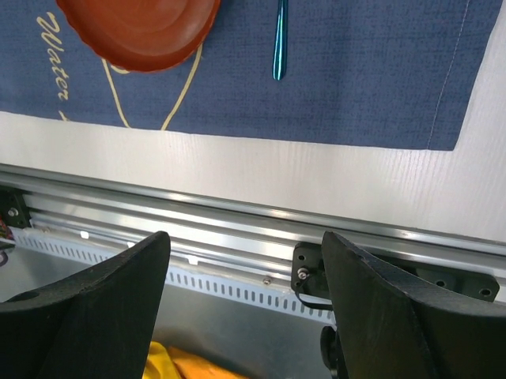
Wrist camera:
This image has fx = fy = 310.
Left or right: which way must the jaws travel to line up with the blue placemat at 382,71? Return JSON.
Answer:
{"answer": "right"}
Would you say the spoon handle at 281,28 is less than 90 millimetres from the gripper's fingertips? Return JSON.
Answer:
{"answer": false}
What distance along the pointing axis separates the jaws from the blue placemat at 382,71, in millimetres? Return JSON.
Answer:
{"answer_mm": 148}
